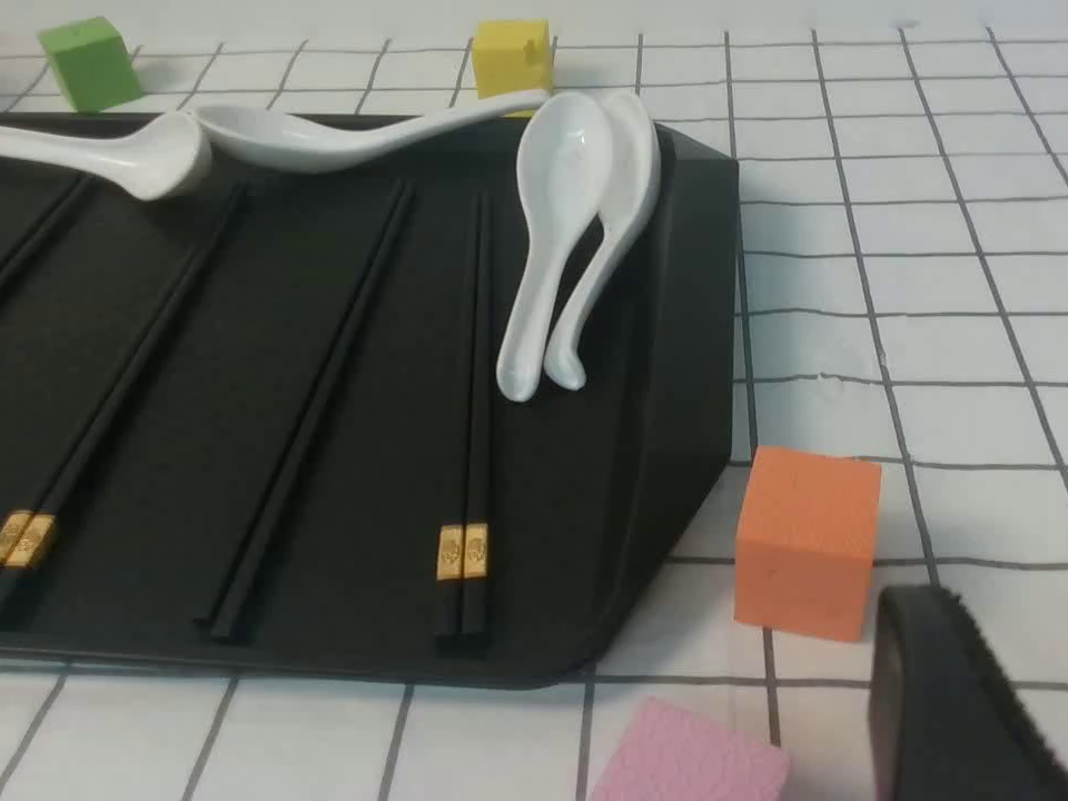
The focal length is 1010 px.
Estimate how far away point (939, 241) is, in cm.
41.9
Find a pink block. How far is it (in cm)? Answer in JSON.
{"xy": [691, 757], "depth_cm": 21.9}
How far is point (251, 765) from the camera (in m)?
0.263
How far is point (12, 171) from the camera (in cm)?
51.6
